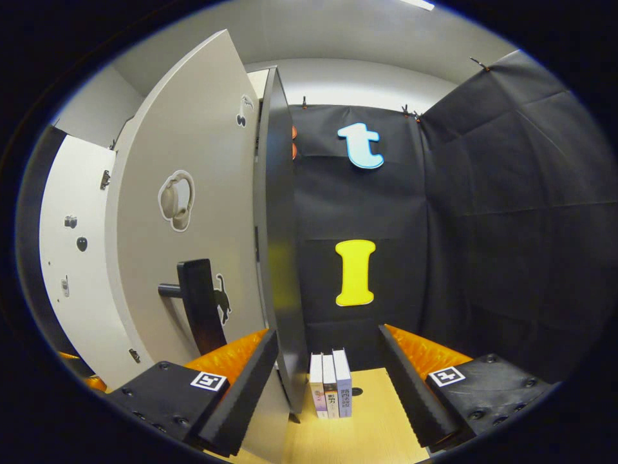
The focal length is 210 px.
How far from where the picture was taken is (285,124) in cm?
49.3

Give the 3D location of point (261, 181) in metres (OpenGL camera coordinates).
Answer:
(-0.078, 0.092, -0.316)

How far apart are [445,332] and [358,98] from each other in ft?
4.50

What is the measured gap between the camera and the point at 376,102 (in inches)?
34.57

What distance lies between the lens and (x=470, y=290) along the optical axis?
540 millimetres

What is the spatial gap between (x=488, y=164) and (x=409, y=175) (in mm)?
389

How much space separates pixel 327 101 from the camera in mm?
866

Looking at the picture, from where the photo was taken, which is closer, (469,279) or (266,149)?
(266,149)

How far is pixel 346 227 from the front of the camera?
77.9 centimetres

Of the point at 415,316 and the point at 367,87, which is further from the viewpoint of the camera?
the point at 367,87

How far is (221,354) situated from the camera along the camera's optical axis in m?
0.09

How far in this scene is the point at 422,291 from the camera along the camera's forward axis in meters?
0.78

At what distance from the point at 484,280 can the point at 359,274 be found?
48.5 centimetres

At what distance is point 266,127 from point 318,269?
58.9 cm

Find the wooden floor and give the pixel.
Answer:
[361, 432]

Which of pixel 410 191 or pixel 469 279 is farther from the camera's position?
pixel 410 191

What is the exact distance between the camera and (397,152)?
2.691ft

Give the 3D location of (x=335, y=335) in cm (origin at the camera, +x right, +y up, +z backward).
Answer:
(10.2, -48.9, -75.1)
